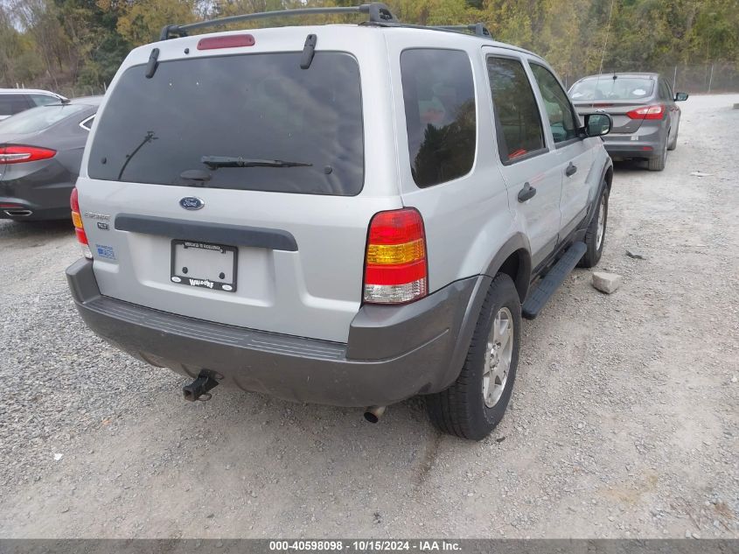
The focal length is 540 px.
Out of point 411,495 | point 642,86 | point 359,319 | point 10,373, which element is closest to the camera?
point 359,319

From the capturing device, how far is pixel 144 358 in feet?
8.38

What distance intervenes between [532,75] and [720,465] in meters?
2.41

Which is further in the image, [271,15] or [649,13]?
[649,13]

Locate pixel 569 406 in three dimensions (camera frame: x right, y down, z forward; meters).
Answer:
(1.13, 0.73, 3.06)

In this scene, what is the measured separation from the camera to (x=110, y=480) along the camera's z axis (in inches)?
102

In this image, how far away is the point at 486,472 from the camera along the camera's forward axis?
2596mm

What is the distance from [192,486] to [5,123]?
6477 millimetres

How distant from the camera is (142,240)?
95.0 inches

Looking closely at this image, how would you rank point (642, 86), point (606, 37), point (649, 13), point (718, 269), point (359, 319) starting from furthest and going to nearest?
point (649, 13), point (606, 37), point (642, 86), point (718, 269), point (359, 319)

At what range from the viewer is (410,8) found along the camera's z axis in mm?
27203

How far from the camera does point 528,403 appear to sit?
3.11 meters

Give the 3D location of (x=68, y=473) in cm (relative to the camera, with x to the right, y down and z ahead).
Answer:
(-148, 96, 265)

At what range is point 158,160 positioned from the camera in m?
2.33

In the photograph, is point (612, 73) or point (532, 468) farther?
point (612, 73)

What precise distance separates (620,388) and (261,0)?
3083 cm

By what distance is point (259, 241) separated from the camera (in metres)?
2.09

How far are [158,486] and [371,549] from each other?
3.52 feet

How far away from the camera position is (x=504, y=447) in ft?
9.05

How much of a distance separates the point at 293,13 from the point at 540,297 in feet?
7.31

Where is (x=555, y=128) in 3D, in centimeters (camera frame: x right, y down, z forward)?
(129, -103, 373)

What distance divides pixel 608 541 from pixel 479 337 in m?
0.96

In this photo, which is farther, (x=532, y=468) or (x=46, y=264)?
(x=46, y=264)
